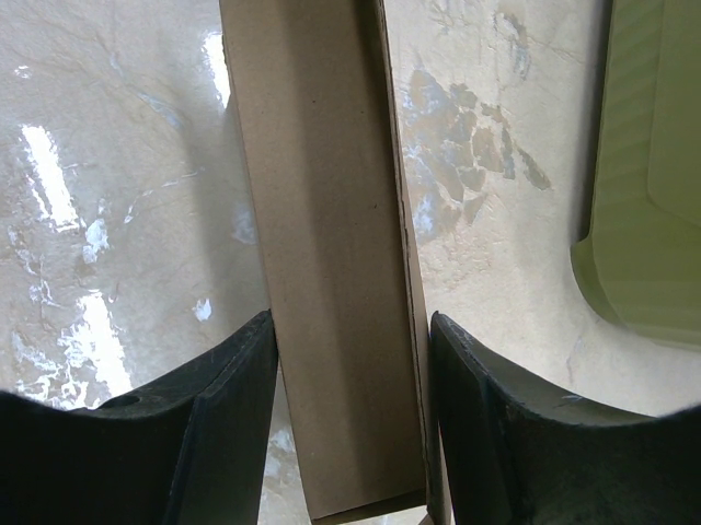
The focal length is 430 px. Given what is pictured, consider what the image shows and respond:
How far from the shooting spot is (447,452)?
0.121m

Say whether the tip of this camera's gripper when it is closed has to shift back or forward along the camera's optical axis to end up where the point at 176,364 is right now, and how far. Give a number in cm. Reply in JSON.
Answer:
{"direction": "forward", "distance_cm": 5.9}

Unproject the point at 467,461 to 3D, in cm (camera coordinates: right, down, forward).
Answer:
(2.5, 4.5, 9.9)

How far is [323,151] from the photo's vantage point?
133 mm

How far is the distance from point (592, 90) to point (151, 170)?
11.50 inches

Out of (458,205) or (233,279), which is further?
(458,205)

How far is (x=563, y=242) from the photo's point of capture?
11.28 inches

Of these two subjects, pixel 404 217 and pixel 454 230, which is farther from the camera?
pixel 454 230

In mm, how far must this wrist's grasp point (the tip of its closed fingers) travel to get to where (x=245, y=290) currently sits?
91

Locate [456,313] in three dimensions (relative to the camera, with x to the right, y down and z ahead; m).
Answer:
(0.058, 0.026, 0.258)

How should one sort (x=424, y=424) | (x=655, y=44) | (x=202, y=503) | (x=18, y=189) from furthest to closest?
1. (x=655, y=44)
2. (x=18, y=189)
3. (x=424, y=424)
4. (x=202, y=503)

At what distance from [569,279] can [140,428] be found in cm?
28.7

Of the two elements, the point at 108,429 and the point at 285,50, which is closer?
the point at 108,429

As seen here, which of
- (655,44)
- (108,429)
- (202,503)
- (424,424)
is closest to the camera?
(108,429)

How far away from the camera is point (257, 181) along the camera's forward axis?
133 mm

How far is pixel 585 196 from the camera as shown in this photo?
0.294 meters

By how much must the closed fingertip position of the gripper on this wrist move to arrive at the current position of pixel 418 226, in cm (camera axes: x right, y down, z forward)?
(3.6, -4.3, 10.3)

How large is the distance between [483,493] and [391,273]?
6.7 centimetres

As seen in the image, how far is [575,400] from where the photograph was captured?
0.074 m

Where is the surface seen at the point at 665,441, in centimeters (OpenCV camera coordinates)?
(2.9, 1.6, 4.0)

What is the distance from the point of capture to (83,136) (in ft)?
0.656

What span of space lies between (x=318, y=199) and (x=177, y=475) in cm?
8.8

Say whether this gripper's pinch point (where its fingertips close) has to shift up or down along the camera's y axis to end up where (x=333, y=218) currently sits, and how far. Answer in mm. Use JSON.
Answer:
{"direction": "up", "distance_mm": 34}

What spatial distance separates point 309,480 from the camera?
136 millimetres

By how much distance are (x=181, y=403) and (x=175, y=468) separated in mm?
11

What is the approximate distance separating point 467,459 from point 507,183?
0.698 ft

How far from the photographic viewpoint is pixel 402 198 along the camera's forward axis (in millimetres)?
134
